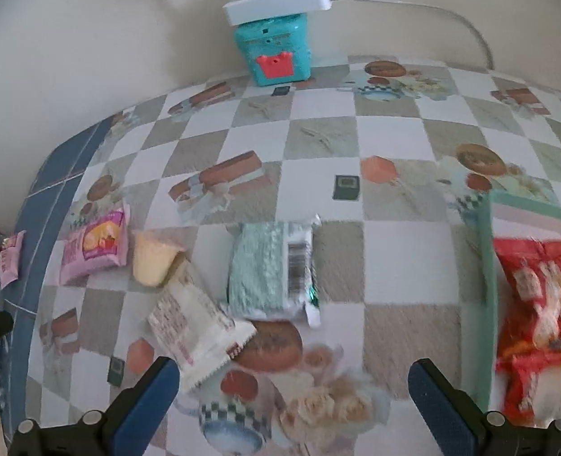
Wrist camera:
Query: Measure the straight-line distance from the white packet at [201, 325] to the pink packet at [95, 243]. (in inches)
Result: 5.3
Query: Estimate how far the yellow pudding cup at [153, 257] lies from the teal box at [273, 51] in the physical scene. (in inches)
Result: 9.8
Query: Please compare the pink packet at [95, 243] and the teal box at [273, 51] and say which is nearer to the camera.
Result: pink packet
Query: Need depth of the spot at pixel [359, 169] from the camera. (in inches)
Result: 8.5
